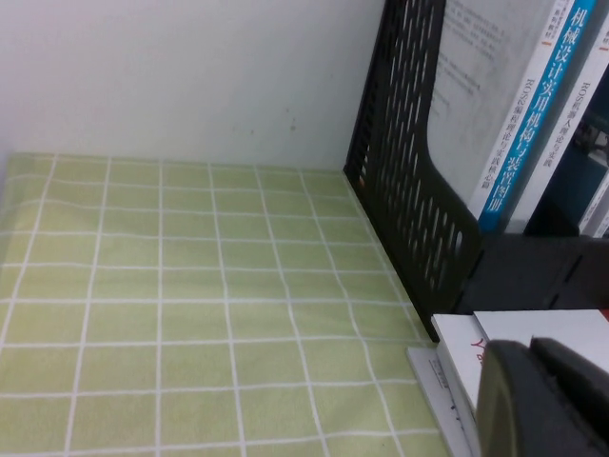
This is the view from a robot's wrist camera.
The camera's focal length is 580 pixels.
The range from the camera to the holder at x=409, y=171 is 20.3 inches.
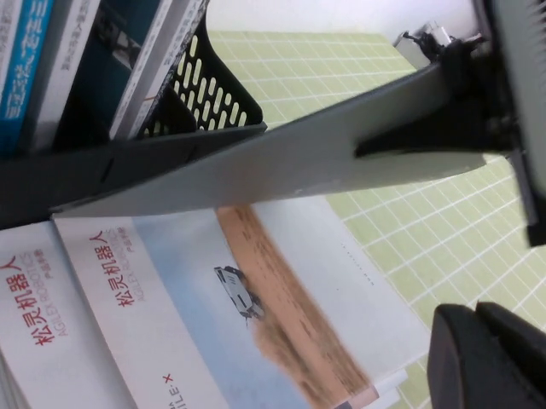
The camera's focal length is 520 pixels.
The range from the camera to pixel x=404, y=25 is 44.6 inches.
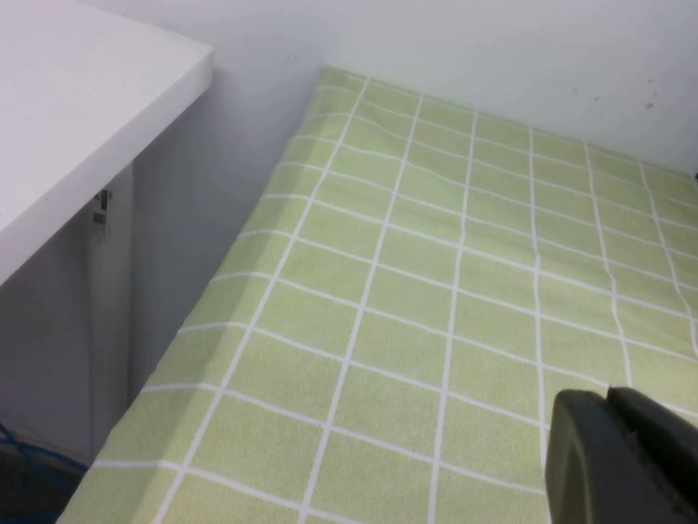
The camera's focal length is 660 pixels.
The range from the camera to pixel x=388, y=388 is 12.3 inches.
